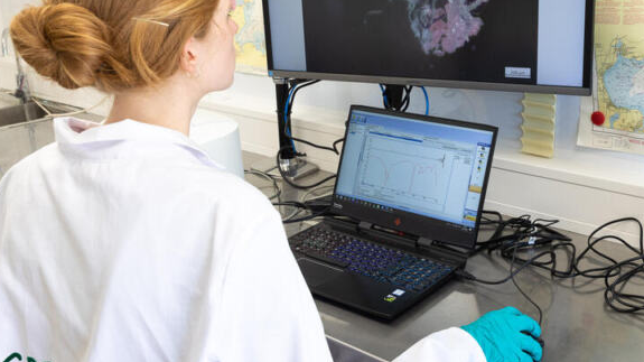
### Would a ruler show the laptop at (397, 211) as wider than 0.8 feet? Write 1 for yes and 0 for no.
1

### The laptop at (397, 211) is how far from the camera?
Around 5.2 feet.

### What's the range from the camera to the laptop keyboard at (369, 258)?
Estimated at 5.0 feet.

